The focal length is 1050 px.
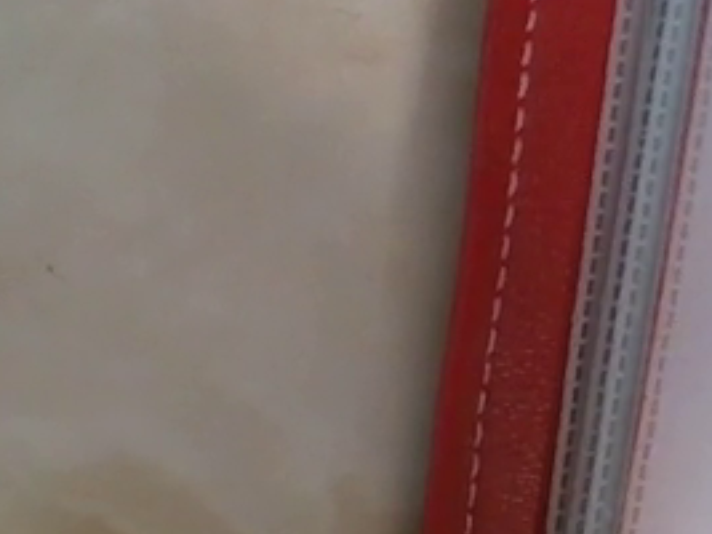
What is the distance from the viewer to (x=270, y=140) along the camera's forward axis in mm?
97

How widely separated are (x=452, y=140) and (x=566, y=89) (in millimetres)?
12

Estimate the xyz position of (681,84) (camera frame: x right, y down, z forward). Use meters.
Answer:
(0.032, -0.018, 0.102)

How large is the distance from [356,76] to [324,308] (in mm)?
22

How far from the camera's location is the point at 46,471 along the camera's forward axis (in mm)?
91

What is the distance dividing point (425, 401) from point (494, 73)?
3.2 centimetres

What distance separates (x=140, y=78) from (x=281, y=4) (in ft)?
0.048

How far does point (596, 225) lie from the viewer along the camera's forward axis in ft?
0.328

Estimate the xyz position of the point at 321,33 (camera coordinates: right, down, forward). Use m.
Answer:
(-0.003, -0.022, 0.099)

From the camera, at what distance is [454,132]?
10.3 cm

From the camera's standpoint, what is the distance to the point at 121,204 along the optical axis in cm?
9.3

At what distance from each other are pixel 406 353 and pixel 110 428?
0.095ft

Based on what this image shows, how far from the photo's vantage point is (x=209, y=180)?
95 mm

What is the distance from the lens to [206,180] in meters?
0.095

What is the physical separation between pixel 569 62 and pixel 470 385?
3.2 centimetres

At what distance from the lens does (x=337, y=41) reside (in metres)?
0.099

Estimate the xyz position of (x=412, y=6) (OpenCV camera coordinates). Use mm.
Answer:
(5, -25, 102)

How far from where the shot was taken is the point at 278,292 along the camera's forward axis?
0.098 meters
